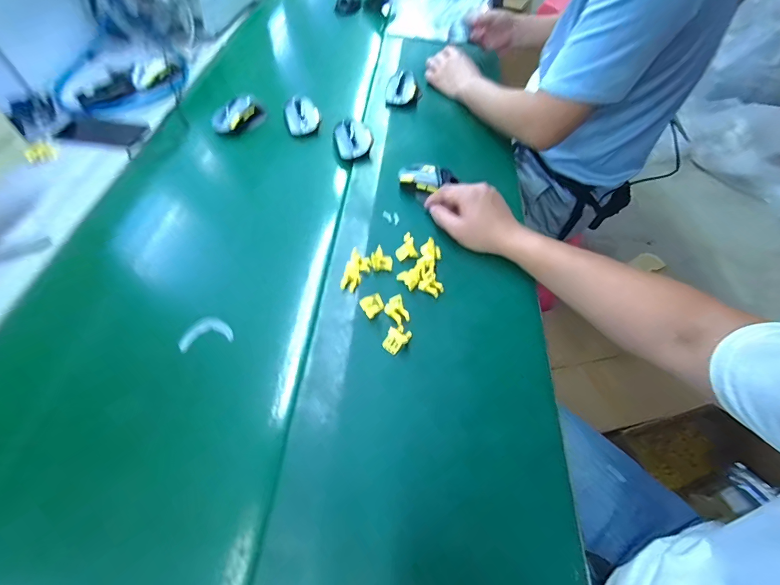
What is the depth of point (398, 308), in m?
0.471
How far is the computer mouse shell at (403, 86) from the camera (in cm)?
79.1
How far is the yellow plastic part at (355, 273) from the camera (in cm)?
51.4
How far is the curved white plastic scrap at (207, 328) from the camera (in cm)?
48.3
